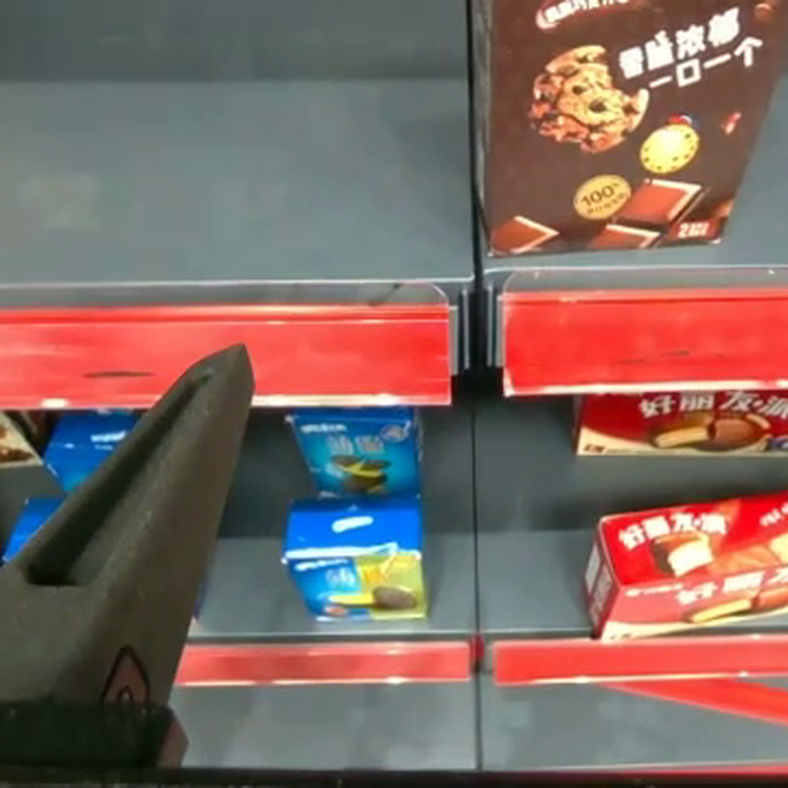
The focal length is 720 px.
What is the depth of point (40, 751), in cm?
6.1
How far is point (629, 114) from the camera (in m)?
0.228
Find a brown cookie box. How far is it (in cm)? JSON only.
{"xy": [627, 110], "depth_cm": 22.6}
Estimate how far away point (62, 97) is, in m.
0.352
